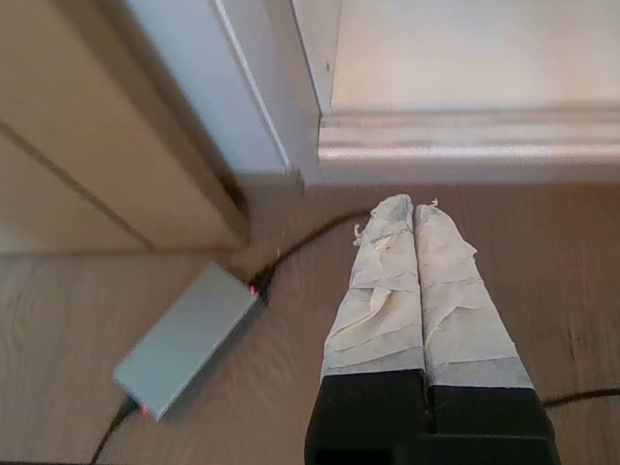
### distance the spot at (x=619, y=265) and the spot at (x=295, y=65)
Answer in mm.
574 millimeters

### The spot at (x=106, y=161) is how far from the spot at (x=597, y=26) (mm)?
826 millimeters

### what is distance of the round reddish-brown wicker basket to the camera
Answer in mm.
round reddish-brown wicker basket not found

